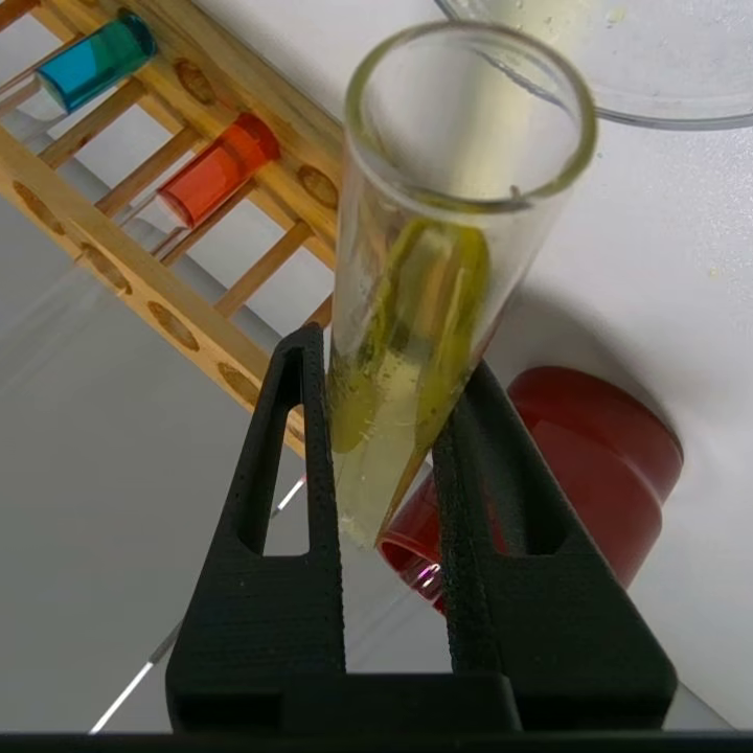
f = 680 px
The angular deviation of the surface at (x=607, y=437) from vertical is 6°.
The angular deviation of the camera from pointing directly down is 69°.
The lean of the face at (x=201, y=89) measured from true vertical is 86°.
